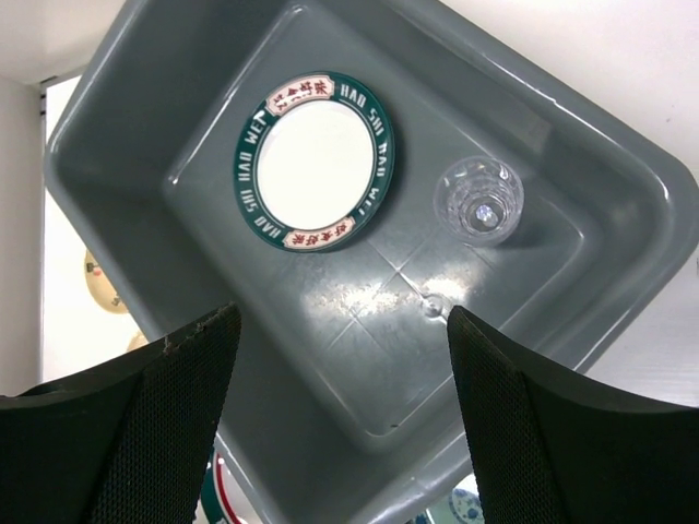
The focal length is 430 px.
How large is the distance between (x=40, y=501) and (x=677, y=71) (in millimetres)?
472

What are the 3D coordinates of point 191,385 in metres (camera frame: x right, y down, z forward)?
(-0.042, 0.032, 0.108)

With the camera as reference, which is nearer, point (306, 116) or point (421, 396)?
point (421, 396)

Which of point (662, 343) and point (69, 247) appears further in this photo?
point (69, 247)

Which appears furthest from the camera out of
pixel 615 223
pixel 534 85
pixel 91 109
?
pixel 91 109

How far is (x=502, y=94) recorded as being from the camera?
29.5 cm

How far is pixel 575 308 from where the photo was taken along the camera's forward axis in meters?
0.272

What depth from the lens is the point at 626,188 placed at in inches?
10.18

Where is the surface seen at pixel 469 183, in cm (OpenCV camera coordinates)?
(8.9, -6.0, 34.6)

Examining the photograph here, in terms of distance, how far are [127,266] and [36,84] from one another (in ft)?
1.889

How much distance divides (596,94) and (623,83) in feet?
0.071

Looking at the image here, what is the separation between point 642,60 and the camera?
1.205 ft

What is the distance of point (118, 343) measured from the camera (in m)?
0.609

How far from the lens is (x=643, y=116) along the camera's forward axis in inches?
14.35

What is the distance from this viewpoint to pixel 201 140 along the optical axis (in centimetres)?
55.9

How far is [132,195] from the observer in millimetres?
525

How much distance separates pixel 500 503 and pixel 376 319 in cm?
35.7

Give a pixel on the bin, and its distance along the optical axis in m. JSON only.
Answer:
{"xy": [132, 143], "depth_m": 0.512}
